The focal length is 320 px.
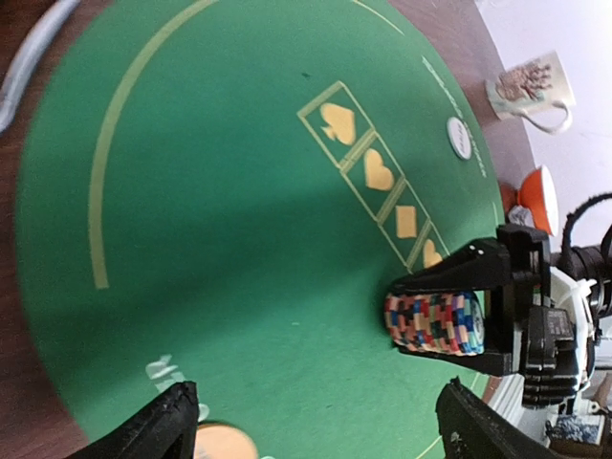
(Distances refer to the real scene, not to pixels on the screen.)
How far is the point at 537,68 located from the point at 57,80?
55.0 cm

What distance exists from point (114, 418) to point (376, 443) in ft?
0.578

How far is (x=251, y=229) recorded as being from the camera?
0.520 ft

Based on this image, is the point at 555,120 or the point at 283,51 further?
the point at 555,120

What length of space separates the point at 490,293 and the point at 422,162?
0.409 ft

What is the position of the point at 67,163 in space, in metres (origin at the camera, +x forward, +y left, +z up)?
(0.105, 0.104, 0.031)

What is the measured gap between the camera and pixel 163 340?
0.409 ft

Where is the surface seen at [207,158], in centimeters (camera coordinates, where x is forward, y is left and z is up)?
(14.7, 5.2, 3.9)

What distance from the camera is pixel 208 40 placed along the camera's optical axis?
15.0 centimetres

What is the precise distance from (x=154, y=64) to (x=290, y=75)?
3.35 inches

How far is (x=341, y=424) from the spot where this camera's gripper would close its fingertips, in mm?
111

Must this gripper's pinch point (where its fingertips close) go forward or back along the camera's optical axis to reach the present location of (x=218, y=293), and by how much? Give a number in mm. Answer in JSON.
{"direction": "forward", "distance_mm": 50}

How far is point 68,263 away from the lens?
103 millimetres

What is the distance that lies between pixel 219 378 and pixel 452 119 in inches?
12.97

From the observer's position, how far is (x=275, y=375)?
157 mm

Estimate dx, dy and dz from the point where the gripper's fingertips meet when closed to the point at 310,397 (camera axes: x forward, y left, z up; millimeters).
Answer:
(76, 4, -39)

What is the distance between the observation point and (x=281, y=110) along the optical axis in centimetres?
17.7

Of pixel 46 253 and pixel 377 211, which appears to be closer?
pixel 46 253

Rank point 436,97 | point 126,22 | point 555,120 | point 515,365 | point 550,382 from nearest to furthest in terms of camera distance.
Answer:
point 550,382
point 126,22
point 515,365
point 436,97
point 555,120

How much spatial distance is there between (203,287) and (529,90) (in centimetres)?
51.2

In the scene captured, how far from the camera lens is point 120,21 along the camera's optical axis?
4.66 inches

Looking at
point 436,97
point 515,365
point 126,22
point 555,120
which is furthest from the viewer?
point 555,120

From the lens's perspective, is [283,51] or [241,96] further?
[283,51]

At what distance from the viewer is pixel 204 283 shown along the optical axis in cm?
14.0

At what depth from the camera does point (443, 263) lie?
216 mm

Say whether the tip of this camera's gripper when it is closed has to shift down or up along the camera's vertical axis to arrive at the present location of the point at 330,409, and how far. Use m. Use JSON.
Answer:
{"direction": "down", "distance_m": 0.052}

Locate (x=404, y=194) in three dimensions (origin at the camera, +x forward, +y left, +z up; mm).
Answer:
(242, -69, 34)
